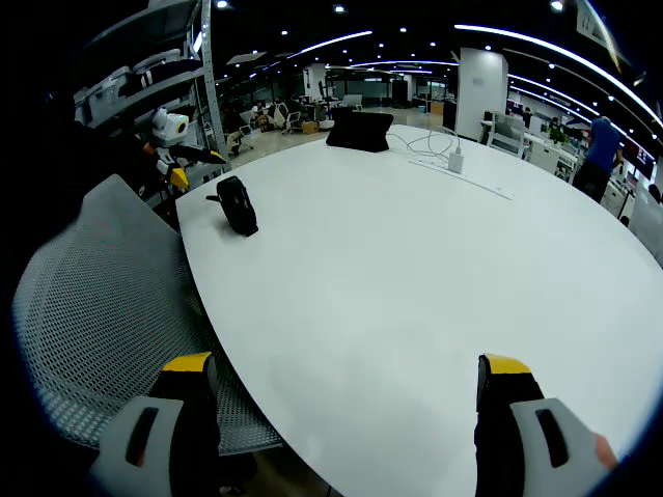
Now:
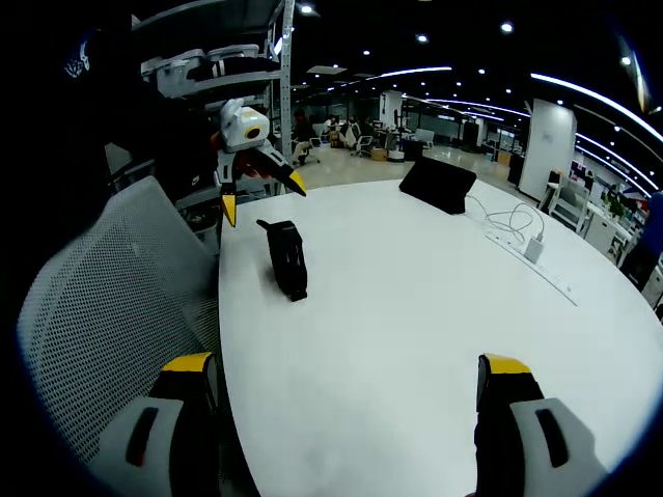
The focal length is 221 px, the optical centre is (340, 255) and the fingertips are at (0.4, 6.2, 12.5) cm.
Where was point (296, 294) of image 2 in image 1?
[249, 231]
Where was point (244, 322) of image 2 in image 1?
[209, 263]
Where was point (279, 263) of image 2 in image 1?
[230, 207]
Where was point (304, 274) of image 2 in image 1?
[253, 213]
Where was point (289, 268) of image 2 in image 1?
[240, 211]
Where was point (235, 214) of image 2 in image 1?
[186, 182]
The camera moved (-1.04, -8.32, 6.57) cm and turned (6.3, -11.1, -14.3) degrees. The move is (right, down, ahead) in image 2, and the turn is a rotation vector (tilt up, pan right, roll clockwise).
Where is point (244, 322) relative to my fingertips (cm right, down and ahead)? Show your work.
In image 1: (209, 263)
Lens distortion: too large to triangulate
Estimated depth ≈ 26.5 cm
Right of the camera ≈ -12.7 cm
Down from the camera ≈ 8.9 cm
From the fingertips = (right, down, depth) - fingertips = (-12.7, 8.9, 26.5) - (0.4, 6.2, 12.5) = (-13.1, 2.7, 14.0) cm
If I closed now, would that point be between the fingertips? no
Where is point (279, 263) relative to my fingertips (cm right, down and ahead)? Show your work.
In image 1: (230, 207)
Lens distortion: too large to triangulate
Estimated depth ≈ 29.3 cm
Right of the camera = (x - centre x) * depth / focal length = (279 - 340) * 29.3 / 221 = -8.1 cm
Down from the camera = (y - centre y) * depth / focal length = (263 - 255) * 29.3 / 221 = 1.1 cm
From the fingertips = (right, down, depth) - fingertips = (-8.1, 1.1, 29.3) - (0.4, 6.2, 12.5) = (-8.5, -5.1, 16.8) cm
If I closed now, would that point be between the fingertips? no
